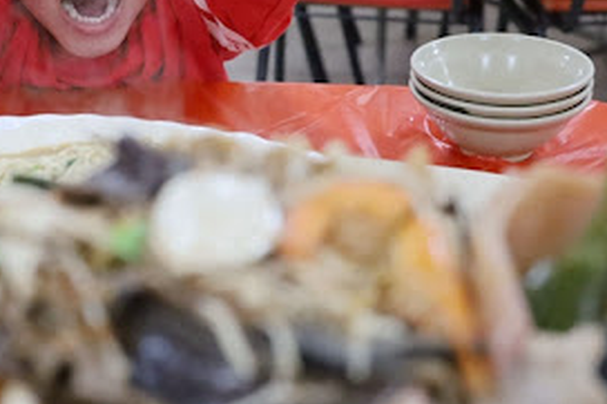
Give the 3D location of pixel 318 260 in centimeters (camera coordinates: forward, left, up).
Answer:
(50, -1, -2)

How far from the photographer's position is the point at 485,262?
0.48 meters

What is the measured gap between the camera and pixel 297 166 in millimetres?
556

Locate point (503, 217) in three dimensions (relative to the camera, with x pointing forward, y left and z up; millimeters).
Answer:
(530, -75, -6)

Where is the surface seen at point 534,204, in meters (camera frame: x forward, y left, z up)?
(0.54, -0.09, 0.00)

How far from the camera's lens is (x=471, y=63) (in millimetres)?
1340

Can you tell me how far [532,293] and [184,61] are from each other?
1.32 m

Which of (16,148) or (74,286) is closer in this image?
(74,286)

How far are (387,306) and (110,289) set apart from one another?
10cm

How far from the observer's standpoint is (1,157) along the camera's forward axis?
3.03 ft

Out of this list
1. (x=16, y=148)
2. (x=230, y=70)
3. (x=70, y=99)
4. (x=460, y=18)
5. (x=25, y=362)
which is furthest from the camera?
(x=230, y=70)

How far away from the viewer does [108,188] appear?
52 centimetres

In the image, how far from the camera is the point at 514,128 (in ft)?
4.00

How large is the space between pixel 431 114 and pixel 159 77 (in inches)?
23.2

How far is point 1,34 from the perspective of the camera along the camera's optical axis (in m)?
1.68

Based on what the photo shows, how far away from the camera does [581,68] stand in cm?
128

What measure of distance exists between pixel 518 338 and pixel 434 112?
0.80 meters

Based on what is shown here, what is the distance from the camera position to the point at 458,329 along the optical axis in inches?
18.4

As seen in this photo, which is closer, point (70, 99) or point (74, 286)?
point (74, 286)

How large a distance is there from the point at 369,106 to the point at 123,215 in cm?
87

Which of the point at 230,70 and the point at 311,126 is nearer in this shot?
the point at 311,126

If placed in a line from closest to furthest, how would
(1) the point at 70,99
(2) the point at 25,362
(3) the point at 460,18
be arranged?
(2) the point at 25,362 → (1) the point at 70,99 → (3) the point at 460,18

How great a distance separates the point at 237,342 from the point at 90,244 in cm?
7
